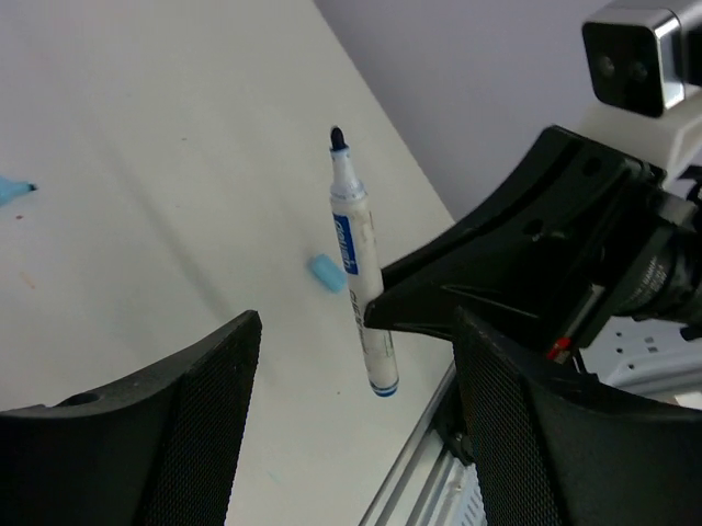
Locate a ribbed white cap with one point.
Not in frame.
Is the spot at column 585, row 453 in excess of 0.1 m from the lens? (Y/N)
N.
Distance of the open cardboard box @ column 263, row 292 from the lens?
Not in view.
So how far away from us is the spot at column 135, row 174 in this picture?
0.355 m.
